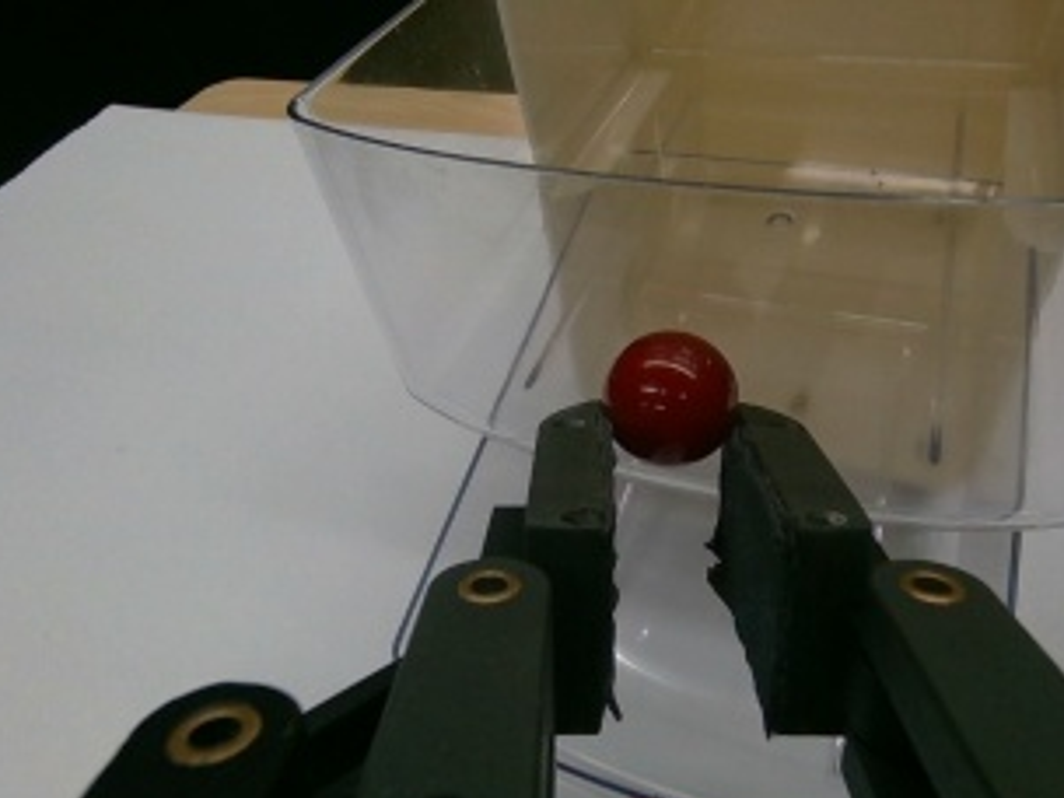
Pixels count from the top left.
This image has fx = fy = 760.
the red knob grasp width: 1.9 centimeters
the red knob distance to camera: 10.4 centimeters
